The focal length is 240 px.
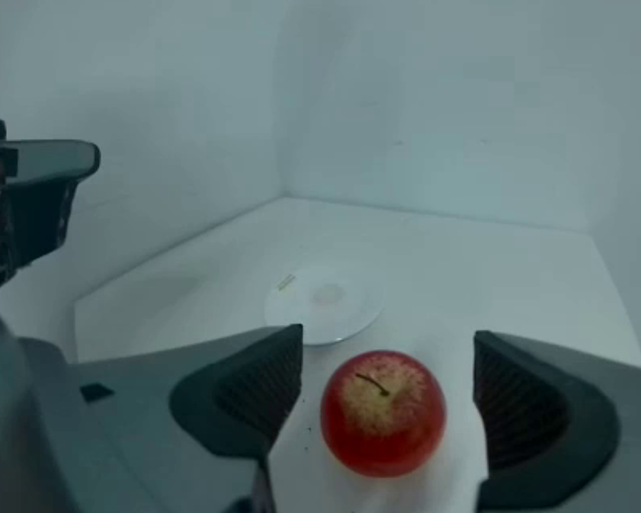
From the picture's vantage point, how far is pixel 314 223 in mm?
534

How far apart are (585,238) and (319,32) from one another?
720 millimetres

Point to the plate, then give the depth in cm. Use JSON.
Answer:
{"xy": [322, 300], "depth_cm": 31.2}

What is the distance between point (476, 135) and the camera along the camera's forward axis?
330 mm

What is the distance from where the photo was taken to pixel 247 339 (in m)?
0.081

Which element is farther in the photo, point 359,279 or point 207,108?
point 207,108

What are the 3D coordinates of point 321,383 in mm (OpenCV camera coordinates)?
(-3, 122, 231)

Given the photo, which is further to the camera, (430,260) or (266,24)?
(266,24)

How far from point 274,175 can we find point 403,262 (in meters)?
0.533

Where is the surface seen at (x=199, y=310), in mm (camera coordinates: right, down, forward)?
(-178, 81, 361)

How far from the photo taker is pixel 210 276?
433 mm

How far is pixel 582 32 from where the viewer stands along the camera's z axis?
0.122 m

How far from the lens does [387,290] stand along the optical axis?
31.4cm

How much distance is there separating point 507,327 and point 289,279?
28.0 centimetres

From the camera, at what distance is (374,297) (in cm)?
29.5

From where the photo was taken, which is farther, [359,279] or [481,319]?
[359,279]

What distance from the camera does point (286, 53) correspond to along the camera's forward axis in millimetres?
514

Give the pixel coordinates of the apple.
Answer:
(383, 412)

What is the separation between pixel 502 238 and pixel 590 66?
332mm
